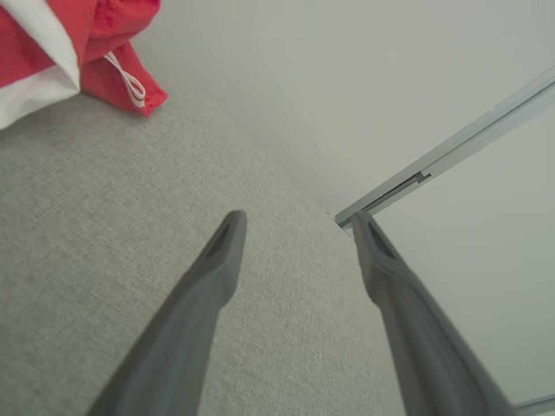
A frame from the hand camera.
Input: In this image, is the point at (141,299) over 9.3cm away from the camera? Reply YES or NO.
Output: YES
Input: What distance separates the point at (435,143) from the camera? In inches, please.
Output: 24.0in
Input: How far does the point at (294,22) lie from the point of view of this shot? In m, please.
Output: 0.561m
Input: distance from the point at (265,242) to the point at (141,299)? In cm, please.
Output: 12.6cm
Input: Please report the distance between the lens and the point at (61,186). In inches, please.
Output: 7.3in
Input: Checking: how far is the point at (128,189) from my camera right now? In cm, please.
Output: 21.5cm
